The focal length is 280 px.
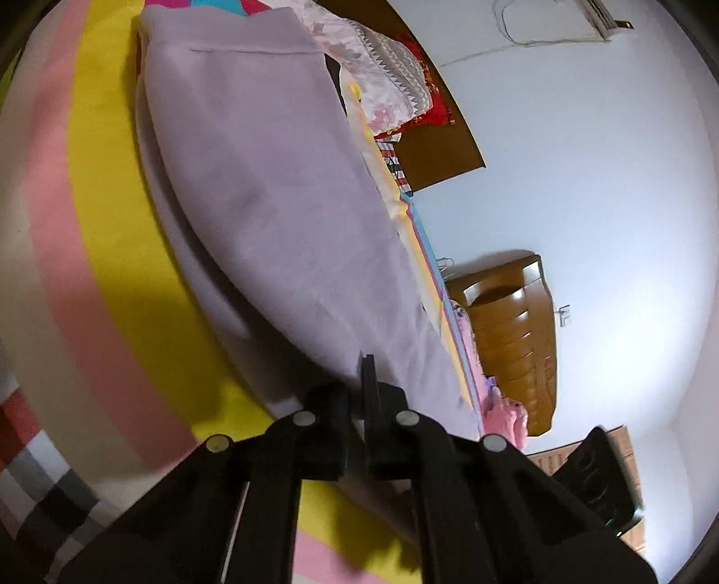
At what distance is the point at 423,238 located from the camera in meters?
0.49

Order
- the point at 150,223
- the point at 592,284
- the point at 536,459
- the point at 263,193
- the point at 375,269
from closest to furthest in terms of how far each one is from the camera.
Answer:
the point at 150,223
the point at 263,193
the point at 375,269
the point at 592,284
the point at 536,459

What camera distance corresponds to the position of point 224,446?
0.07 metres

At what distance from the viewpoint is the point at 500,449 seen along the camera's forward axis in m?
0.06

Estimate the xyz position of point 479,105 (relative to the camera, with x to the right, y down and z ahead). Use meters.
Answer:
(0.659, -1.026, 1.188)

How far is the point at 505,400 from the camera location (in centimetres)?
154.2

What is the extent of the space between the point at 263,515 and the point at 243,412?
0.06 m

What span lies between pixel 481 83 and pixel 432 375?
162.3 centimetres

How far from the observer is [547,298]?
1517 mm

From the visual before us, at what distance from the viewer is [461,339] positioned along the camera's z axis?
589 millimetres

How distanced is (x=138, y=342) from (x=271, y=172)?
0.10 m

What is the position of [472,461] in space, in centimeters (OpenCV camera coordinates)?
(3.3, 5.0, 6.7)

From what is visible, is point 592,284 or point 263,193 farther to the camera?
point 592,284

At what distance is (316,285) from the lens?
0.14 metres

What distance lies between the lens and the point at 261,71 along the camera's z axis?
0.399 feet

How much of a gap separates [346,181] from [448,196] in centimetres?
148.3

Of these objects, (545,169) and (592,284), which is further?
(592,284)

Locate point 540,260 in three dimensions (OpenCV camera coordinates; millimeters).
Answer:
(1097, -192, 1447)

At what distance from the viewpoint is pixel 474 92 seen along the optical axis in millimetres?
1160

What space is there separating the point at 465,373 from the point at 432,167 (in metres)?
1.25

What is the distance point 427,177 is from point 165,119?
156.1 centimetres

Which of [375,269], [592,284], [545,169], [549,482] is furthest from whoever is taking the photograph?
[592,284]
